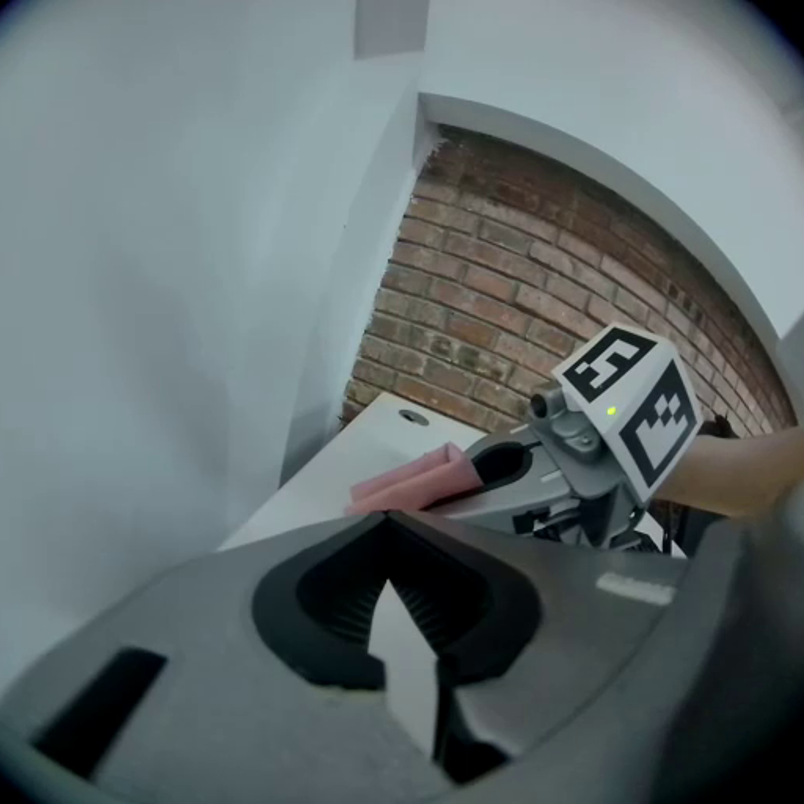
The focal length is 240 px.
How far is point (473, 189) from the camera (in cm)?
43.1
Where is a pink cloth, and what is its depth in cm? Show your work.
Location: (445, 473)
Opposite edges: (346, 509), (470, 462)
Size in the image = sqrt((470 - 346)^2 + (509 - 462)^2) = 133 px
Actual size: about 9.2 cm
Depth = focal length * actual size / size in the image = 240 * 9.2 / 133 = 16.6 cm
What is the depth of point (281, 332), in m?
0.354
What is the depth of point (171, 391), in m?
0.249
